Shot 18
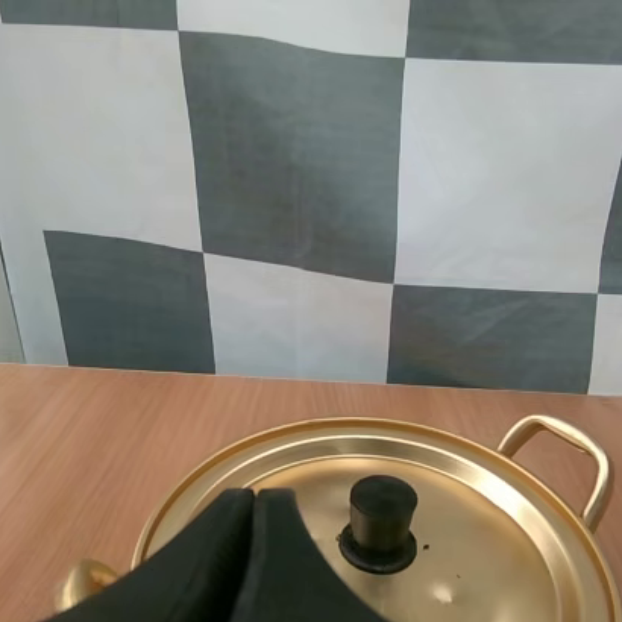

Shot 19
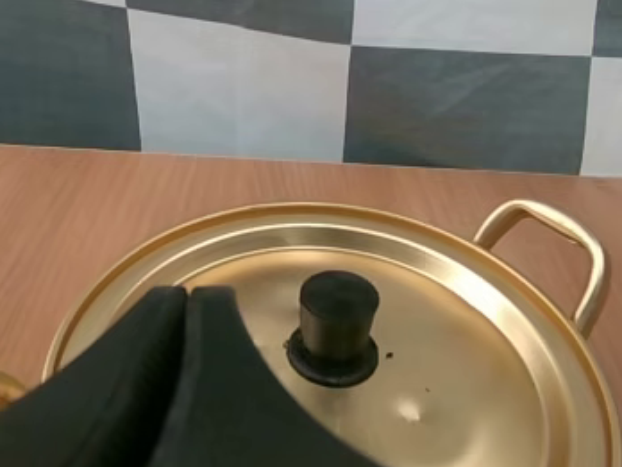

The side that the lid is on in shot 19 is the right.
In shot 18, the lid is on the right.
